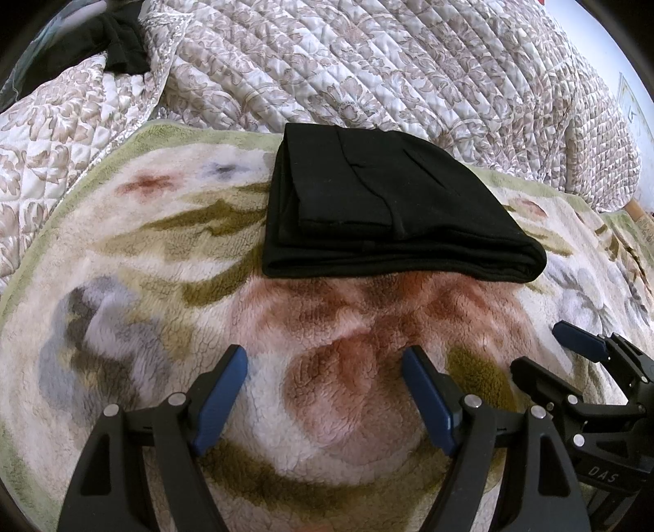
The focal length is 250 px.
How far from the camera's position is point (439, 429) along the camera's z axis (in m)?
0.065

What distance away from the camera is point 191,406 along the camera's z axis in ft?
0.212

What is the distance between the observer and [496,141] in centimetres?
32.9

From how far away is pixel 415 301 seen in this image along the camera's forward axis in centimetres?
13.0

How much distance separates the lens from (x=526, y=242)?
0.425ft

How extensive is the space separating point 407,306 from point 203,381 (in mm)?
105

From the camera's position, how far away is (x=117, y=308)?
0.101 metres

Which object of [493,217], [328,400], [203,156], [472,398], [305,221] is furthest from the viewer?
[203,156]

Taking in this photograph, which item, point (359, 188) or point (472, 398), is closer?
point (472, 398)

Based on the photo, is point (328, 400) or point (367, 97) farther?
point (367, 97)

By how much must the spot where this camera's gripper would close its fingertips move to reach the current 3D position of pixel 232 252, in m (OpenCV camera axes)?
(-0.057, -0.053, 0.020)

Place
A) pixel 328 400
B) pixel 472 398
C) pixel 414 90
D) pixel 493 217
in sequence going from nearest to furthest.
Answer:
pixel 472 398
pixel 328 400
pixel 493 217
pixel 414 90

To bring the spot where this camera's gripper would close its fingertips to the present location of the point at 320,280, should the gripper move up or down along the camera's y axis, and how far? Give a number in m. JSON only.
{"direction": "up", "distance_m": 0.035}

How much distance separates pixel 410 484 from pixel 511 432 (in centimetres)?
4.6

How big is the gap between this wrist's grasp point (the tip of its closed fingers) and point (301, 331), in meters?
0.017

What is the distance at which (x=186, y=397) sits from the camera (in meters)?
0.067

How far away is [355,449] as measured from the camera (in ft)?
0.273

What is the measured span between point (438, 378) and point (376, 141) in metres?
0.210

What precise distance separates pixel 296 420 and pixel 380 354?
0.049 meters

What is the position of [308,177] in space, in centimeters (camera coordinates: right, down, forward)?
(-1.0, -6.9, 15.8)

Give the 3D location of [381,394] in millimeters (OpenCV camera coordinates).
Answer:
(25, 49, 100)

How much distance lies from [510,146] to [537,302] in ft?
1.286

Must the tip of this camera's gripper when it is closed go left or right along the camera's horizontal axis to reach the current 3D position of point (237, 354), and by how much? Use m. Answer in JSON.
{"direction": "left", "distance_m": 0.036}

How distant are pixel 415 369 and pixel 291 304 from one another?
7.1cm

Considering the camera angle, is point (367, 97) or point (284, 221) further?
point (367, 97)

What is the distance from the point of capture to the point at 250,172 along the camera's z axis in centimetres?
21.4

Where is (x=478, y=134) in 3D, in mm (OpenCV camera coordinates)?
(266, -251, 315)
